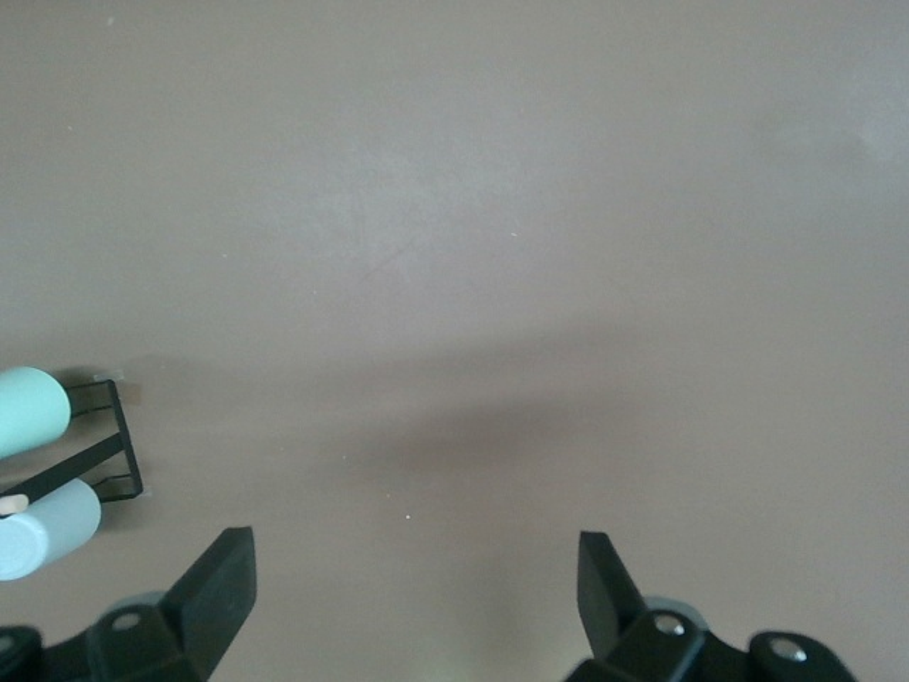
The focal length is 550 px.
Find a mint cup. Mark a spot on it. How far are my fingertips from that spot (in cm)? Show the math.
Where the fingertips would meet: pixel (421, 543), depth ~ 16.4 cm
Mint cup: pixel (30, 411), depth ~ 47.3 cm
Ahead = object depth - fingertip depth = 47.3 - 16.4 = 30.9 cm
Right of the fingertips ~ -36.1 cm
Down from the fingertips ~ -0.1 cm
Total distance = sqrt(ahead**2 + right**2 + down**2) = sqrt(30.9**2 + (-36.1)**2 + (-0.1)**2) = 47.5 cm
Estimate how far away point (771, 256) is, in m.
0.60
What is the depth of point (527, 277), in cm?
58.8
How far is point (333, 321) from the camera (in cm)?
58.4
